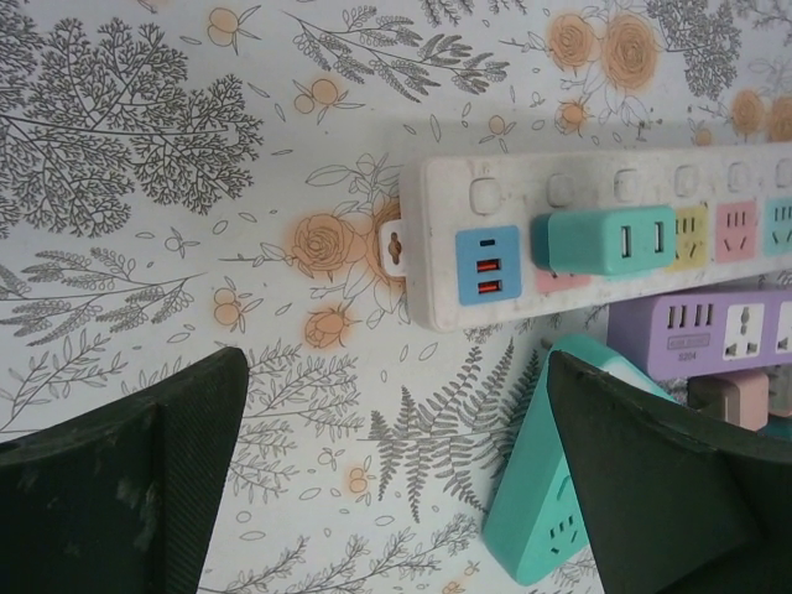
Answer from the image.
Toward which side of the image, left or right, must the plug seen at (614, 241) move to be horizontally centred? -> left
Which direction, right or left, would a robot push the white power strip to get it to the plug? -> right
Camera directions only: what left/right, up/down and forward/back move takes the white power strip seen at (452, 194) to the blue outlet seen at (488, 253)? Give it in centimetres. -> right 1.8 centimeters, down 2.4 centimeters, forward 1.0 centimeters
